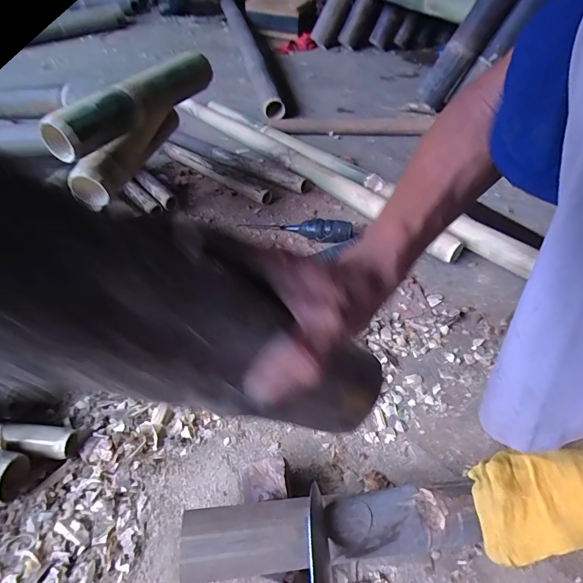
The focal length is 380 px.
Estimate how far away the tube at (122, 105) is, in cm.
51.5
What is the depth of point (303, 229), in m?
0.652
